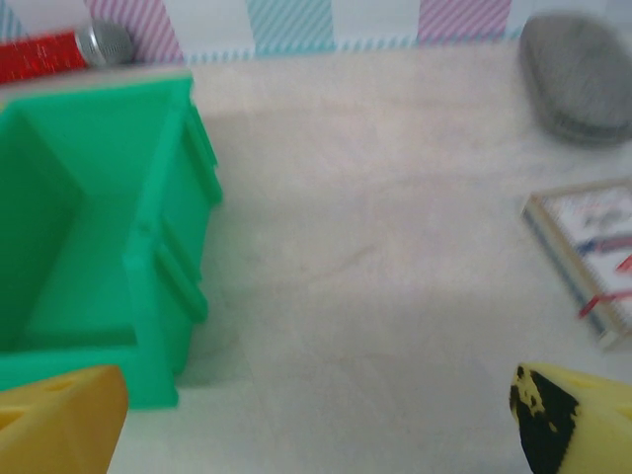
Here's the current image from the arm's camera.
How much further along its pointing direction must the tool tip go to reach the level of the small printed card located at <592, 252> (cm)? Tell me briefly.
Close to 10.5 cm.
left or right of the jaws: the small printed card located at <592, 252>
Answer in a sentence.
I'd say right.
If the gripper were to line up with the green bin located at <89, 247>, would it shift left or right? Tell me briefly.
left
What forward distance along the gripper's pointing direction separates the fingertips from the green bin located at <89, 247> (cm)? Tell me briefly.
Roughly 15.9 cm ahead of the tips.
